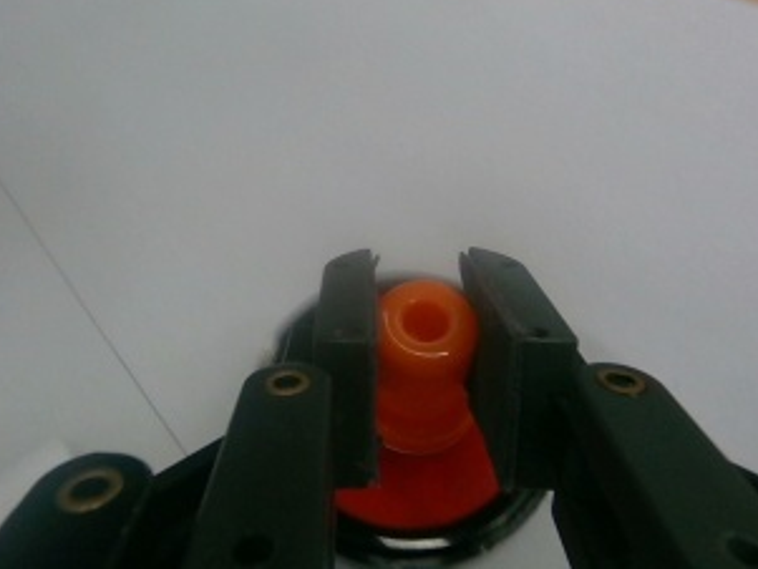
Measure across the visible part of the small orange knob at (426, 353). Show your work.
Physical size ≈ 3.0 cm
Edge pixels: (421, 454), (431, 281)
Size in pixels = √((431 − 421)² + (454 − 281)²) = 173 px
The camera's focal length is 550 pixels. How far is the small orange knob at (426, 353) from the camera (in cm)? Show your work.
Distance from the camera = focal length × physical size / size in pixels = 550 × 3.0 / 173 = 9.5 cm
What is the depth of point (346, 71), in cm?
21.9
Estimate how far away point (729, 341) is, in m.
0.140
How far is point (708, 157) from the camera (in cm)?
18.4
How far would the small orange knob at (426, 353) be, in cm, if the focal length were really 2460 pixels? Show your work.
Distance from the camera = focal length × physical size / size in pixels = 2460 × 3.0 / 173 = 42.7 cm
